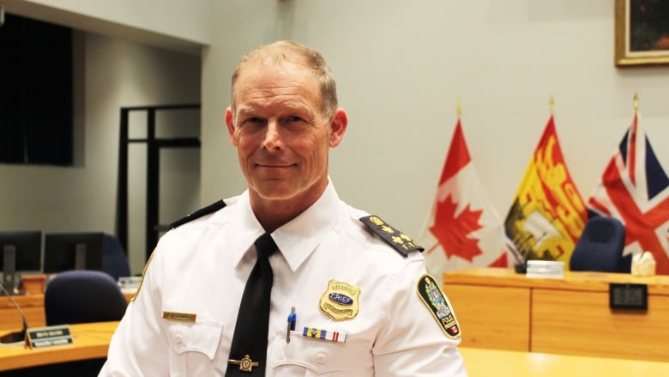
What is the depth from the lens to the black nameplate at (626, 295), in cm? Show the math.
Edges: (609, 295), (647, 295)
Real size across the line of sight: about 20.7 cm
Size in the image = 647 - 609 = 38 px
Focal length: about 830 px
Depth = focal length * real size / size in the image = 830 * 20.7 / 38 = 452.1 cm
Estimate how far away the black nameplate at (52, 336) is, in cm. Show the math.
Edges: (27, 339), (71, 333)
Real size across the line of sight: about 18.7 cm
Size in the image = sqrt((71 - 27)^2 + (339 - 333)^2) = 44 px
Depth = focal length * real size / size in the image = 830 * 18.7 / 44 = 352.8 cm
